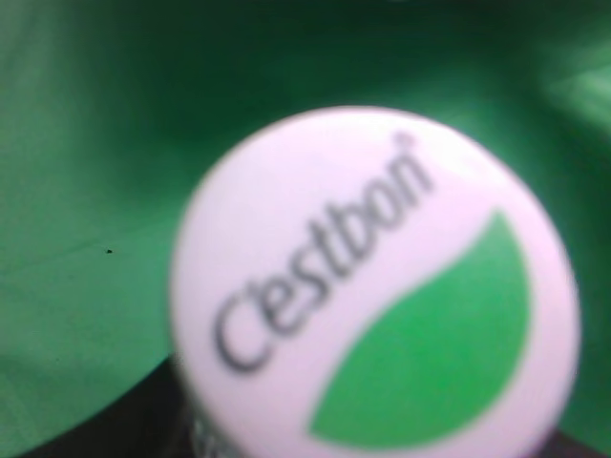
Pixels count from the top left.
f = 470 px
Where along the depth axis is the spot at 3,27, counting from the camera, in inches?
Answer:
~17.9 inches
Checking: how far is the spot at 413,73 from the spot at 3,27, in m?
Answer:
~0.394 meters
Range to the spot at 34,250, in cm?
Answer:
~37.7 centimeters
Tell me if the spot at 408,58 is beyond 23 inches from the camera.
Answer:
No
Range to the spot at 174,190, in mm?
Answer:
~396 millimeters
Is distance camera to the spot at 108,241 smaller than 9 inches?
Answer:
No
